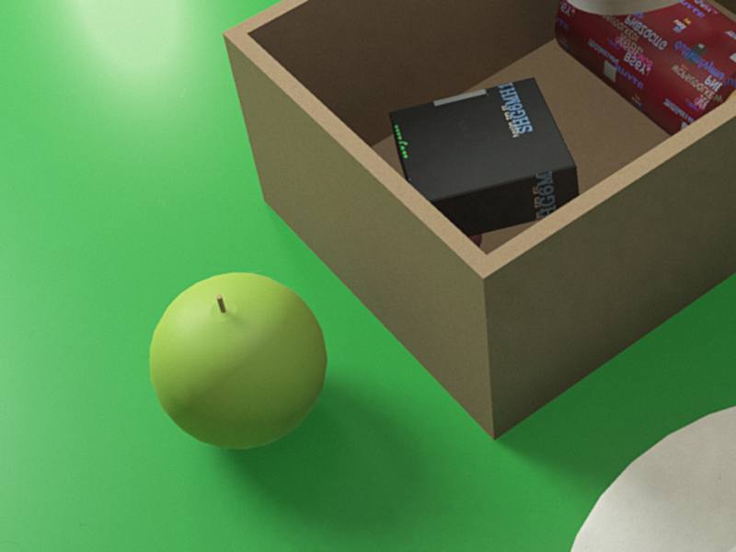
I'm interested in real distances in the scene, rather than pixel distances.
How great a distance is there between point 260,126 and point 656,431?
0.243 meters

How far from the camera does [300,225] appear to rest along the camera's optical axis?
0.706 metres

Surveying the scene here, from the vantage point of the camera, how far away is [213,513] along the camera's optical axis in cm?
61.8

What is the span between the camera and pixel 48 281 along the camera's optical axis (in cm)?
71.9

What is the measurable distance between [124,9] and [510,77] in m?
0.257

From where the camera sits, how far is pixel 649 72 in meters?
0.676

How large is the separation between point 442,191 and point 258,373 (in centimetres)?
12.3

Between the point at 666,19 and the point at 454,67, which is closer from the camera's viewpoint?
the point at 666,19

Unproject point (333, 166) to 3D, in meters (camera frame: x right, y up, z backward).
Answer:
(-0.016, 0.050, -0.613)

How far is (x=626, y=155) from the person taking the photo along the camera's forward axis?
72.7cm

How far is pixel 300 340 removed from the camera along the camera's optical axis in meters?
0.598

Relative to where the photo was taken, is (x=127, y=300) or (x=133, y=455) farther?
(x=127, y=300)

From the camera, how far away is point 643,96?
68.5 centimetres

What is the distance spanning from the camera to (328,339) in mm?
674

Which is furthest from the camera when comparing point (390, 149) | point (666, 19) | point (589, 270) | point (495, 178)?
point (390, 149)

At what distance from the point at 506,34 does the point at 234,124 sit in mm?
164

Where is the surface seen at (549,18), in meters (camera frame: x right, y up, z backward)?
(0.105, 0.149, -0.778)
